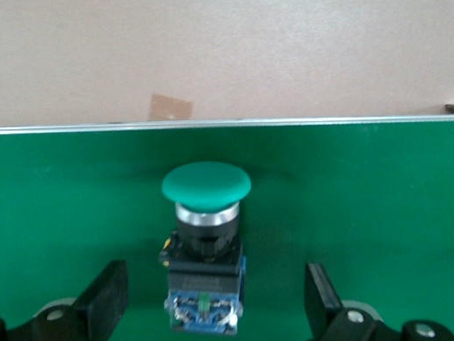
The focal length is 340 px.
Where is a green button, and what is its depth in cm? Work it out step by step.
Pixel: (205, 187)
Endpoints: (162, 187), (250, 187)
Span in the image = 250 - 162 = 88 px
Actual span ≈ 3.9 cm
Depth = focal length × actual span / span in the image = 340 × 3.9 / 88 = 15.1 cm
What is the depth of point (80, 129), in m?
0.17
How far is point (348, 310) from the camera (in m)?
0.11
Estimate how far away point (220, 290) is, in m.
0.15
